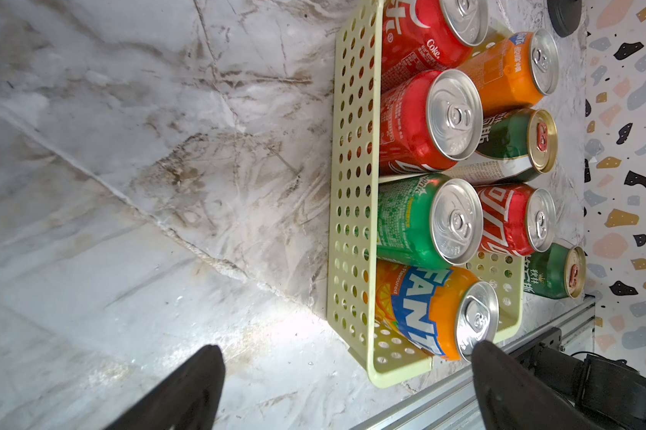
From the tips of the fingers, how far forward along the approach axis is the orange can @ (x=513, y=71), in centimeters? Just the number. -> 18.2
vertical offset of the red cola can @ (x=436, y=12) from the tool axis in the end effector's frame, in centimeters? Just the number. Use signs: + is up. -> 11.9
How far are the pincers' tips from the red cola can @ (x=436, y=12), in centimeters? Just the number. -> 19.3
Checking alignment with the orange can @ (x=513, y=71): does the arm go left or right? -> right
